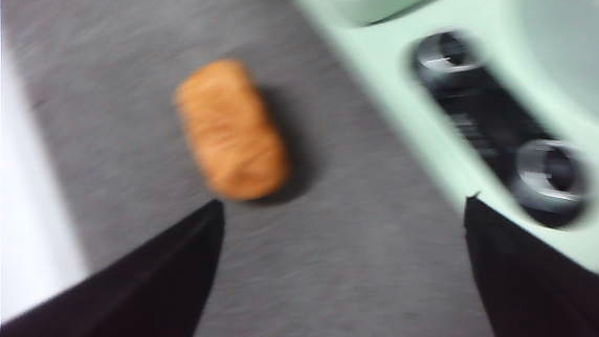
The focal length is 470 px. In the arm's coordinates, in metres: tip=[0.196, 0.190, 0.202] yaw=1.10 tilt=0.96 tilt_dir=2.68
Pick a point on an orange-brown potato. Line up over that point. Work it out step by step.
Orange-brown potato: pixel (234, 139)
Going straight down, the gripper lands at: (344, 325)
Gap right in the picture ~ -0.068 m
Gap up in the picture ~ 0.094 m
Picture right, in the arm's axes = (cos(yaw), sin(yaw)) = (cos(1.10), sin(1.10)) = (0.454, 0.891)
Picture up, in the arm's axes = (-sin(yaw), cos(yaw)) = (-0.891, 0.454)
Move = gap right * picture right + gap up * picture up = -0.068 * (0.454, 0.891) + 0.094 * (-0.891, 0.454) = (-0.115, -0.018) m
New position = tip + move = (0.196, 0.190) + (-0.115, -0.018) = (0.081, 0.172) m
Distance to move = sqrt((-0.115)**2 + (-0.018)**2) = 0.116 m
Lined up already (within 0.02 m)? 0.116 >= 0.02, so no
